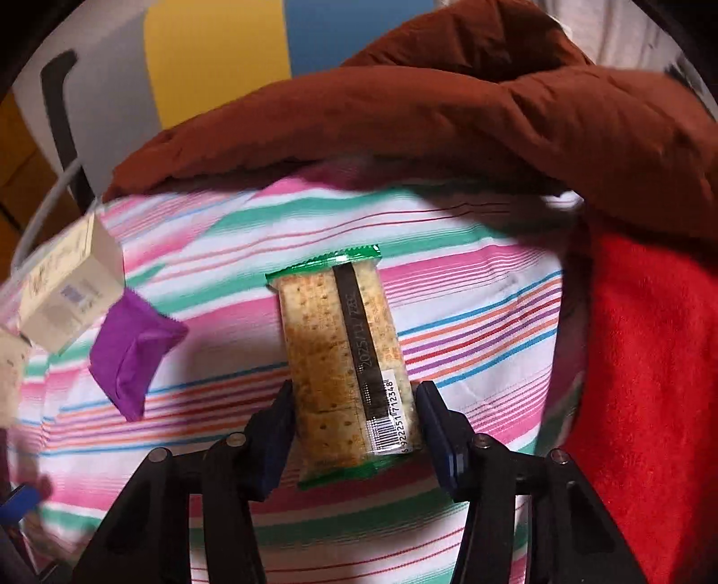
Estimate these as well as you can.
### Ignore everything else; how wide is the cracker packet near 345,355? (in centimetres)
Looks like 5 cm.

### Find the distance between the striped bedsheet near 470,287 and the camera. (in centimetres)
The striped bedsheet near 470,287 sits about 15 cm away.

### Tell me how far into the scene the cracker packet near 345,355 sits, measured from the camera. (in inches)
The camera is 4 in from the cracker packet near 345,355.

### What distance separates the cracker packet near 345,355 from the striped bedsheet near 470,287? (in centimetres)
I'd say 8 cm.

